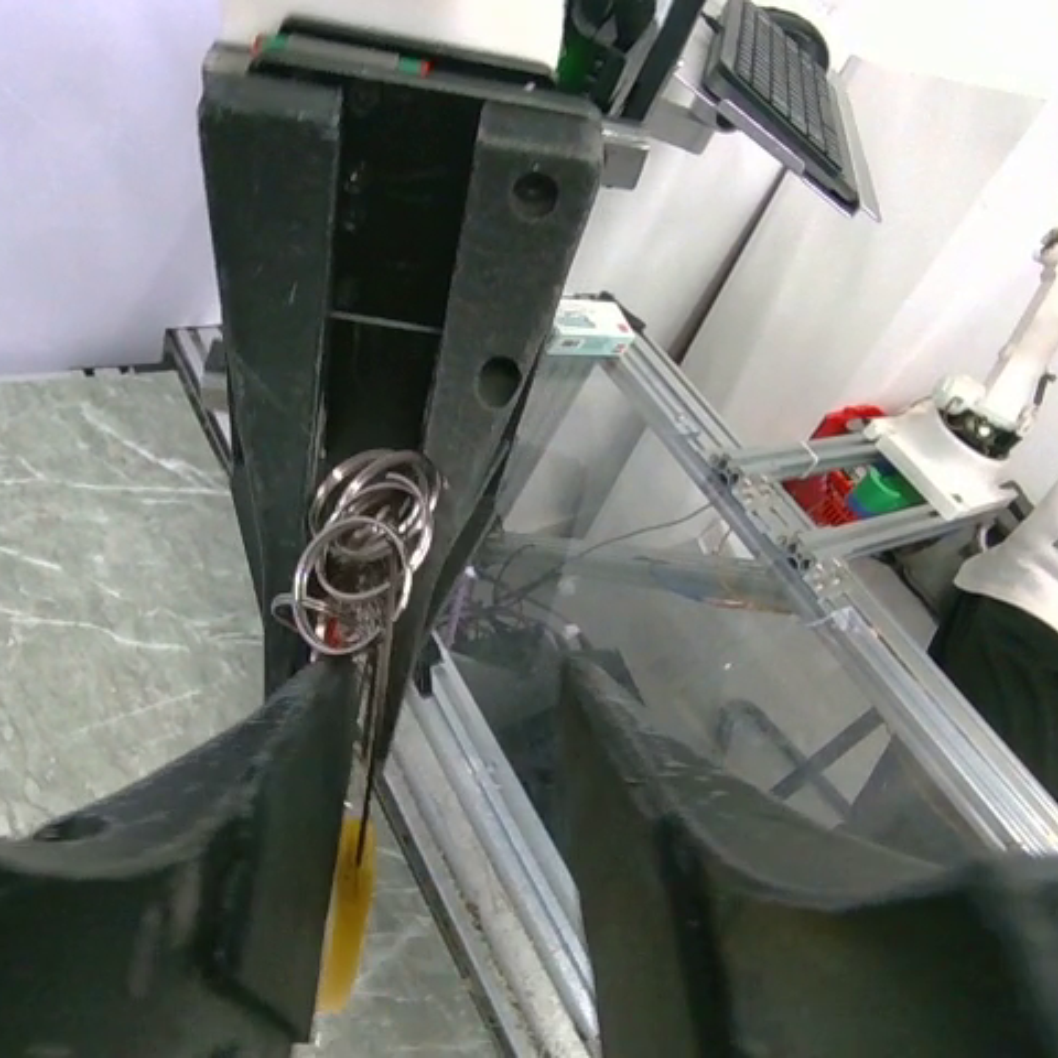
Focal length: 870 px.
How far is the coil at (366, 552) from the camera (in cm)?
16.2
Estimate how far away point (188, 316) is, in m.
0.777
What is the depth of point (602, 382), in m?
1.040
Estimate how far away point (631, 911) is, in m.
0.094
